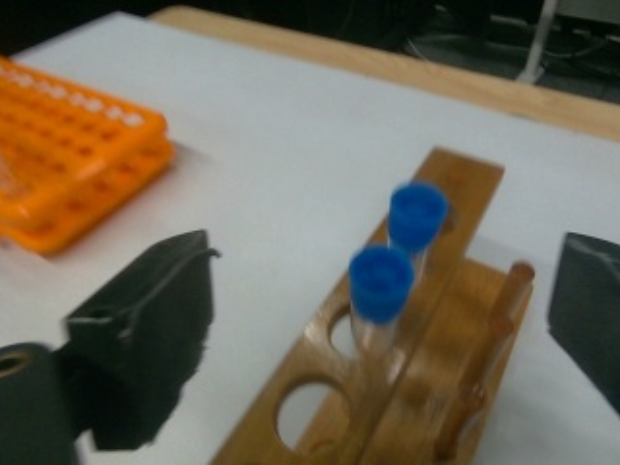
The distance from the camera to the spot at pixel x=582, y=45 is 167 cm.
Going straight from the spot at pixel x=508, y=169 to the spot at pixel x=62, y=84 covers 37 cm.
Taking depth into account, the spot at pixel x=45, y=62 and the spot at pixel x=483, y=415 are 58 cm apart.
